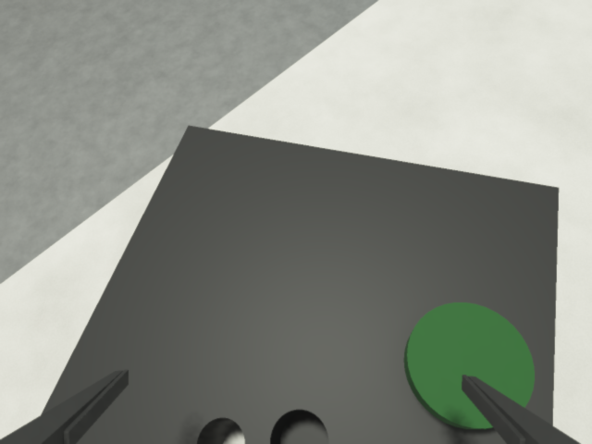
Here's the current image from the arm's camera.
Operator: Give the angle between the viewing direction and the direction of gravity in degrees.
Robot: 28
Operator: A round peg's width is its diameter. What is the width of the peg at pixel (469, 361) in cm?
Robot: 4.6
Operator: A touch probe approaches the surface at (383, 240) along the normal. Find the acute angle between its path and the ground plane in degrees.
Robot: 90
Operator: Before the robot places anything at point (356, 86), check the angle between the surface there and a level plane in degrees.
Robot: 0
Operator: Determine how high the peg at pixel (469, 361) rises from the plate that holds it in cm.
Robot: 1.1
